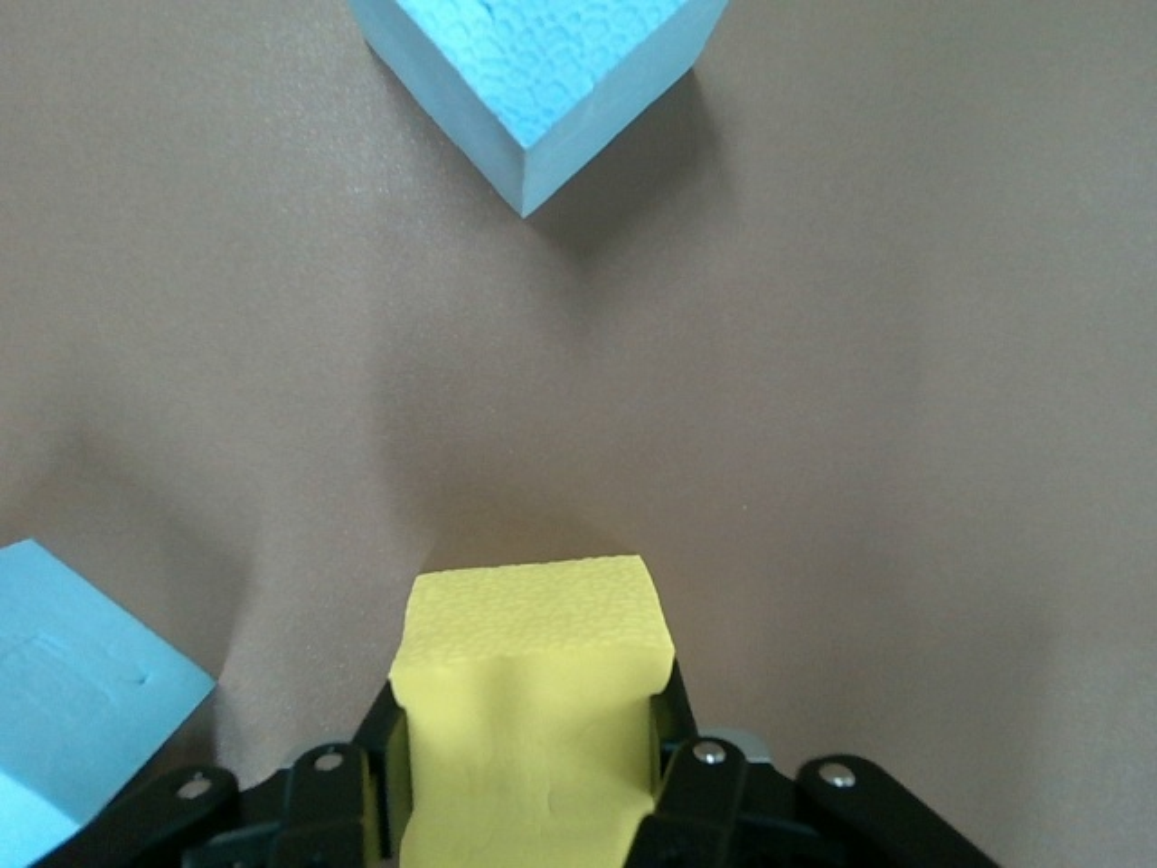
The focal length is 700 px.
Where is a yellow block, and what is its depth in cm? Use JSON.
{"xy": [528, 669], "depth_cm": 12.9}
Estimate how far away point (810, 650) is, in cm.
20.0
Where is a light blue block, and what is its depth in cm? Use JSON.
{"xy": [532, 82], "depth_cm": 12.0}
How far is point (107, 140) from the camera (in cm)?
16.8
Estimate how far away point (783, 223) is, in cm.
18.3
